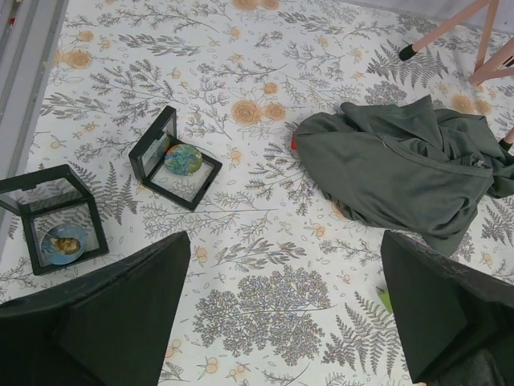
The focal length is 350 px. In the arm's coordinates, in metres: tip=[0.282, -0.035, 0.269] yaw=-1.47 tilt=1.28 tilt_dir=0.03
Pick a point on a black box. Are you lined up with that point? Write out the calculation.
Black box: at (47, 196)
Spot straight below the gripper: (234, 301)
Gap right in the picture ≈ -0.198 m
Gap up in the picture ≈ 0.093 m
Picture right, in the arm's axes = (cos(yaw), sin(yaw)) = (cos(-1.47), sin(-1.47)) = (0.101, -0.995)
Picture up, in the arm's axes = (-sin(yaw), cos(yaw)) = (0.995, 0.101)
Move = gap right * picture right + gap up * picture up = -0.198 * (0.101, -0.995) + 0.093 * (0.995, 0.101) = (0.073, 0.206) m
Target = tip + move = (0.282, -0.035) + (0.073, 0.206) = (0.355, 0.171) m
Distance to move = sqrt(0.073^2 + 0.206^2) = 0.219 m
Lined up (within 0.02 m)? 0.219 >= 0.02, so no
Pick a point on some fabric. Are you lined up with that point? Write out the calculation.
Fabric: at (406, 162)
Spot straight below the gripper: (234, 301)
Gap right in the picture ≈ 0.206 m
Gap up in the picture ≈ 0.171 m
Picture right, in the arm's axes = (cos(yaw), sin(yaw)) = (cos(-1.47), sin(-1.47)) = (0.101, -0.995)
Picture up, in the arm's axes = (-sin(yaw), cos(yaw)) = (0.995, 0.101)
Move = gap right * picture right + gap up * picture up = 0.206 * (0.101, -0.995) + 0.171 * (0.995, 0.101) = (0.191, -0.188) m
Target = tip + move = (0.282, -0.035) + (0.191, -0.188) = (0.473, -0.223) m
Distance to move = sqrt(0.191^2 + (-0.188)^2) = 0.268 m
Lined up (within 0.02 m)? 0.268 >= 0.02, so no
